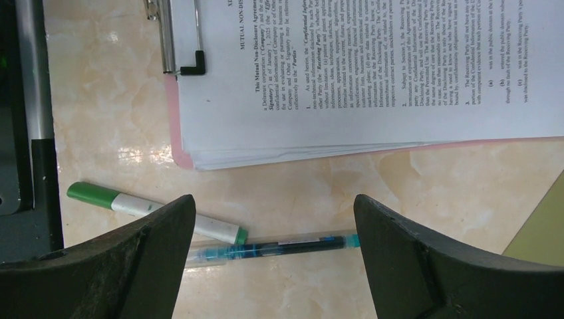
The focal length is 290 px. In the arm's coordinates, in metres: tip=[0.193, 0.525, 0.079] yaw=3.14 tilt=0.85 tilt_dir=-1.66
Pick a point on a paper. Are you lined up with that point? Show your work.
Paper: pixel (337, 72)
Where the gripper would land if lowered vertically: (268, 187)
Gap right in the picture: about 0.048 m
Gap up in the picture: about 0.082 m
Picture right, in the arm's axes = (cos(yaw), sin(yaw)) = (cos(3.14), sin(3.14)) = (-1.000, 0.002)
Picture up, in the arm's axes = (-sin(yaw), cos(yaw)) = (-0.002, -1.000)
Move = gap right * picture right + gap up * picture up = 0.048 * (-1.000, 0.002) + 0.082 * (-0.002, -1.000) = (-0.048, -0.082) m
New position = tip + move = (0.193, 0.525) + (-0.048, -0.082) = (0.145, 0.443) m
Distance to move = sqrt((-0.048)^2 + (-0.082)^2) = 0.095 m
Lined up (within 0.02 m)? 0.095 >= 0.02, so no
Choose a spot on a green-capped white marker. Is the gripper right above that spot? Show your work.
Green-capped white marker: pixel (92, 194)
Where the gripper would land if lowered vertically: (268, 187)
Gap right in the picture: about -0.118 m
Gap up in the picture: about -0.002 m
Picture right, in the arm's axes = (cos(yaw), sin(yaw)) = (cos(3.14), sin(3.14)) = (-1.000, 0.002)
Picture up, in the arm's axes = (-sin(yaw), cos(yaw)) = (-0.002, -1.000)
Move = gap right * picture right + gap up * picture up = -0.118 * (-1.000, 0.002) + (-0.002) * (-0.002, -1.000) = (0.118, 0.002) m
New position = tip + move = (0.193, 0.525) + (0.118, 0.002) = (0.311, 0.527) m
Distance to move = sqrt(0.118^2 + 0.002^2) = 0.118 m
Lined up (within 0.02 m)? 0.118 >= 0.02, so no
